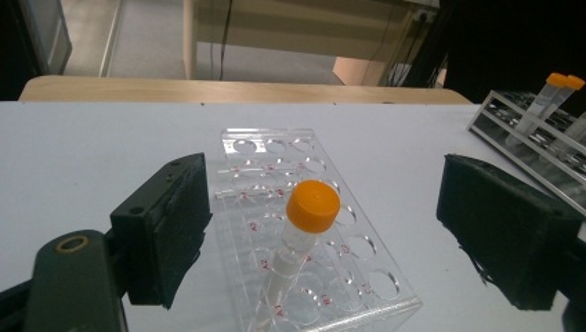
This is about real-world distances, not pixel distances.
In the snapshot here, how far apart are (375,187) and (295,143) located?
137mm

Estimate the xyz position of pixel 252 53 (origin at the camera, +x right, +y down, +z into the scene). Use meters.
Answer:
(-0.325, -0.907, 2.410)

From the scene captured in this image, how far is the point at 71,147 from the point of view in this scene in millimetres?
277

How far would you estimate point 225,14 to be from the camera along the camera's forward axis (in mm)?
1371

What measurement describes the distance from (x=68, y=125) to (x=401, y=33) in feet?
5.75

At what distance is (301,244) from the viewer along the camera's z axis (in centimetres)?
13.2

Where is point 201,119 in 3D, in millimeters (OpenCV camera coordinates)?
(-109, -55, 357)

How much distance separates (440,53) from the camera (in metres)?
1.44

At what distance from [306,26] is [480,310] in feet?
5.00

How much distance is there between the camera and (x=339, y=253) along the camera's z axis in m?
0.17

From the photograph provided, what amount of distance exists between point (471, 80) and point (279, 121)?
4.175 feet

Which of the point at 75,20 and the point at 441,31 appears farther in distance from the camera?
the point at 75,20

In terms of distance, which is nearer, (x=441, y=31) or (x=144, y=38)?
(x=441, y=31)

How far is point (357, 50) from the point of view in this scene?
1678 mm

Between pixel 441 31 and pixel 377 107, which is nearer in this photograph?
pixel 377 107

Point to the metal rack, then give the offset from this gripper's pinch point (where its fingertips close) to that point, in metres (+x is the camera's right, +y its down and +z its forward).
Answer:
(525,130), offset (0.329, -0.053, 0.320)

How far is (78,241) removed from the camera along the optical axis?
61mm

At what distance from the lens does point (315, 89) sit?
1.773 feet
